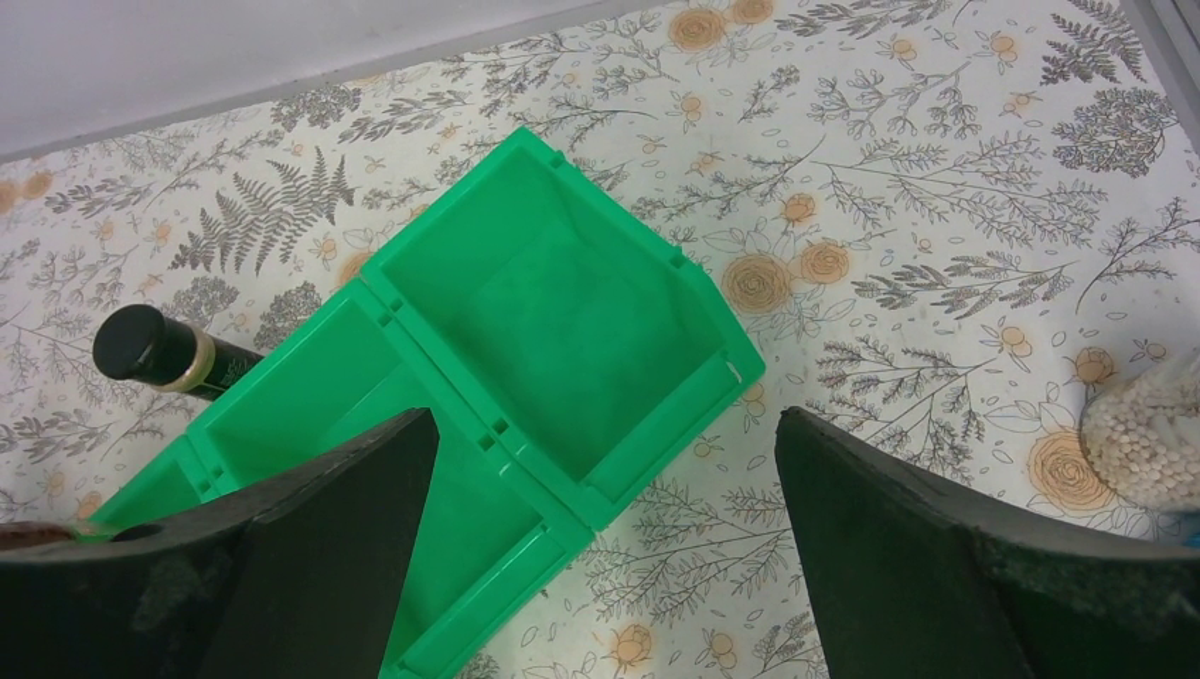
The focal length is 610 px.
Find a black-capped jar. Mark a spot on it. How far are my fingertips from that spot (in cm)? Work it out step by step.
Where the fingertips would meet: at (602, 421), depth ≈ 14.9 cm
Black-capped jar: at (152, 350), depth ≈ 30.6 cm
Forward = object depth - fingertip depth = 30.6 - 14.9 = 15.7 cm
Right of the fingertips ≈ -22.9 cm
Down from the fingertips ≈ -1.6 cm
Straight-line distance = √(forward² + right² + down²) = √(15.7² + (-22.9)² + (-1.6)²) = 27.8 cm
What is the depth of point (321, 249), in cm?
43.7
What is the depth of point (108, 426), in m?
0.425
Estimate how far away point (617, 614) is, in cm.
31.7
